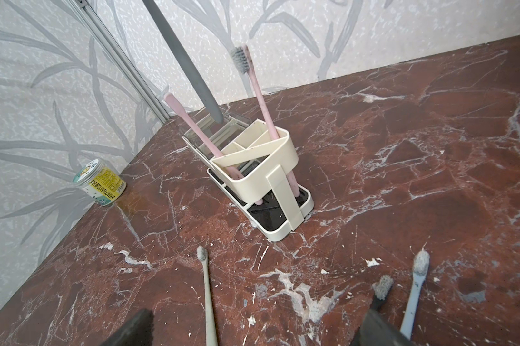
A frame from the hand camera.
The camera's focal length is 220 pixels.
**Question:** What's the lateral misalignment of the cream toothbrush holder at <271, 215> relative to the jaws? Report lengths in mm. Roughly is fine.
**Answer:** right by 22 mm

**Question:** How far does the arm still need to advance before the fingertips are even with the cream toothbrush holder at <271, 215>? Report lengths in mm. Roughly is fine.
**Answer:** 202 mm

**Question:** How far ahead of the fingertips is the black toothbrush at <381, 287>, measured along the gripper's pointing direction? Report lengths in mm. Roughly is fine.
**Answer:** 81 mm

